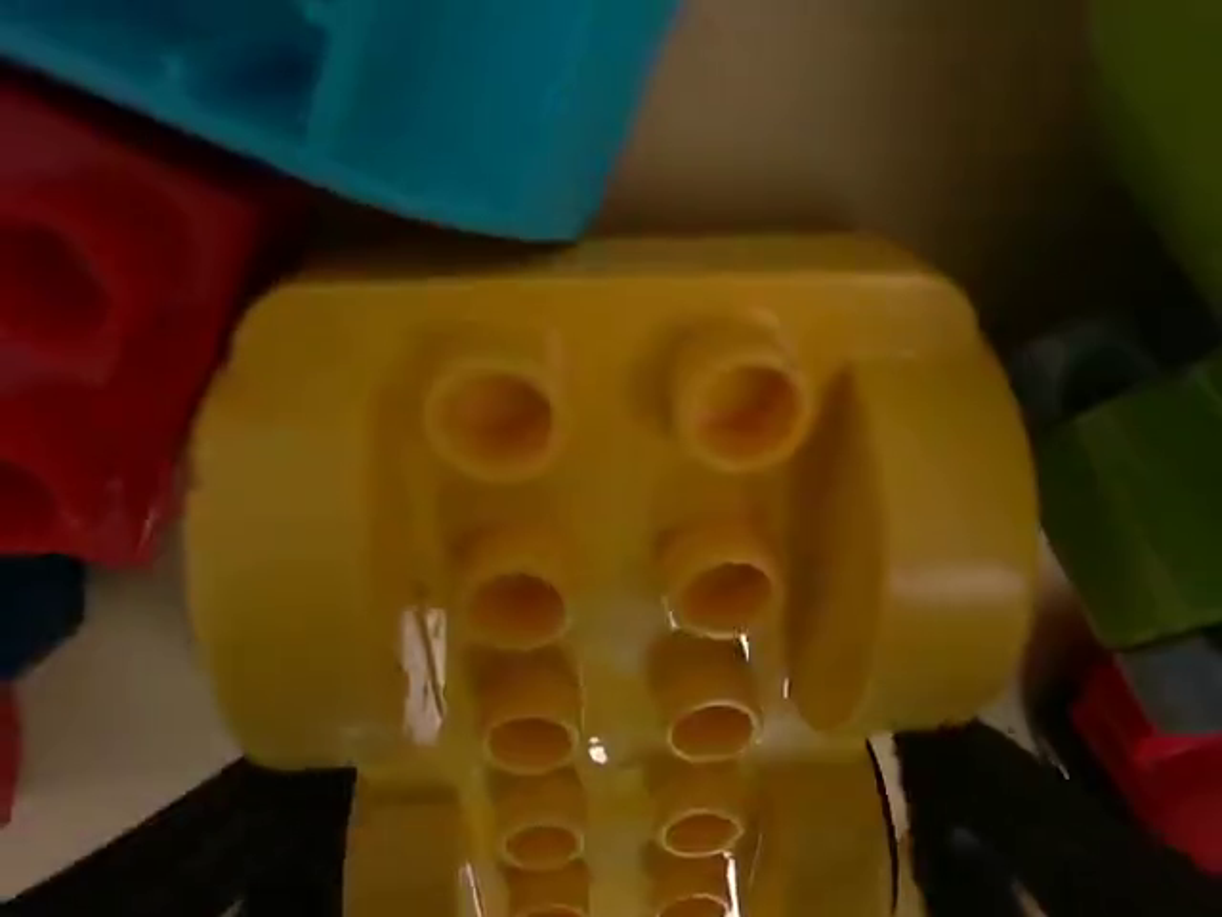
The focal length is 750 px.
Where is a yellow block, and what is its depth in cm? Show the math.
Pixel: (611, 383)
Edges: (186, 575), (1035, 575)
Span in pixels = 1035 - 186 = 849 px
True span ≈ 6.1 cm
Distance from the camera = focal length × true span / span in pixels = 750 × 6.1 / 849 = 5.4 cm
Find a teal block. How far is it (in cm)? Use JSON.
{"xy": [499, 98], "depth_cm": 4.4}
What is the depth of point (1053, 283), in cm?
7.6
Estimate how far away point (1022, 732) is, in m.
0.111
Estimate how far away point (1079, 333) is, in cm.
6.9
